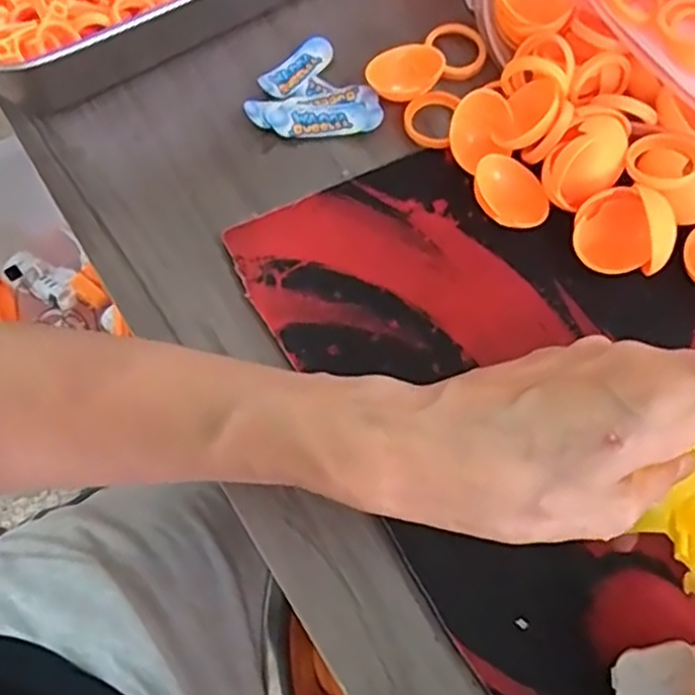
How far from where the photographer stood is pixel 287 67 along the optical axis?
1.317 ft

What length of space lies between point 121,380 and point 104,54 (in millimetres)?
217

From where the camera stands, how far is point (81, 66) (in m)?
0.381

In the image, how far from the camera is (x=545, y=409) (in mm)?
230

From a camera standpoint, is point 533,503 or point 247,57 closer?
point 533,503

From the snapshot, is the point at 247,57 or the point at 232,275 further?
the point at 247,57

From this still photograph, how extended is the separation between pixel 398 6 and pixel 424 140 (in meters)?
0.097

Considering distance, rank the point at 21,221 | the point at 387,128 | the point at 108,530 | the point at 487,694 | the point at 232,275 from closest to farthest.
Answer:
the point at 487,694
the point at 232,275
the point at 387,128
the point at 108,530
the point at 21,221

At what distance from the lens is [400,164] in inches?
15.19

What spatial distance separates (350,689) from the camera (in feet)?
0.977

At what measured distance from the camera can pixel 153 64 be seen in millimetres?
398

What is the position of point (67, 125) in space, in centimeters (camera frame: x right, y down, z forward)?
(-14.8, -11.7, 38.7)

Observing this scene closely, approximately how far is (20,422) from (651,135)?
12.38 inches

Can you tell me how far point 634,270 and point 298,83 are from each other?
20.3 cm

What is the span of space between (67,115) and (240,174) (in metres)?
0.099

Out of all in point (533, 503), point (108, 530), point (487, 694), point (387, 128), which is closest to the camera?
point (533, 503)

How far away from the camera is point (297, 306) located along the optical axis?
353 millimetres

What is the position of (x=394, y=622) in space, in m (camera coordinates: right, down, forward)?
(0.020, 0.115, 0.305)

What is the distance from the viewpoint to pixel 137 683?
0.388 metres

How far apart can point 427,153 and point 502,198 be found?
0.050 m

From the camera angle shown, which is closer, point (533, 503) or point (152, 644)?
point (533, 503)

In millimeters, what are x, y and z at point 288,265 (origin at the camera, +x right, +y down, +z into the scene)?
(-29, -41, 362)

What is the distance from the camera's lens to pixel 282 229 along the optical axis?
1.207 ft
